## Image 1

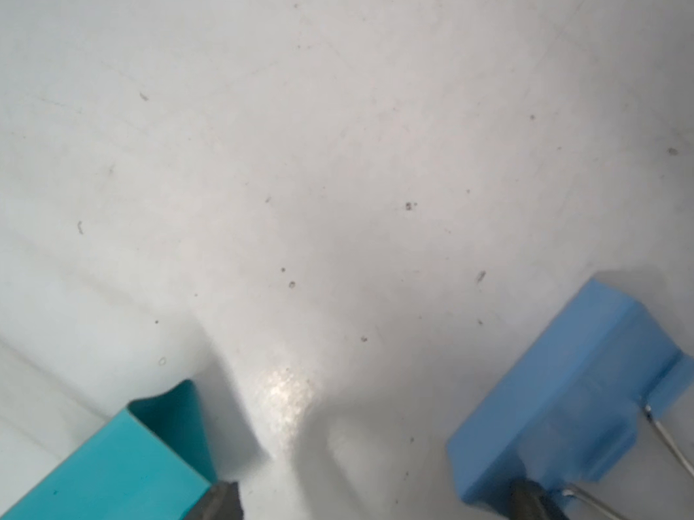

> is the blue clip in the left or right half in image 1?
Right.
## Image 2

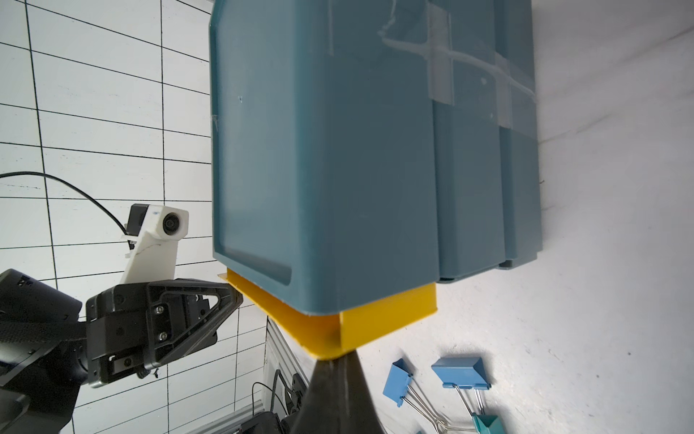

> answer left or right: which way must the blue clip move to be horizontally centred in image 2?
Left.
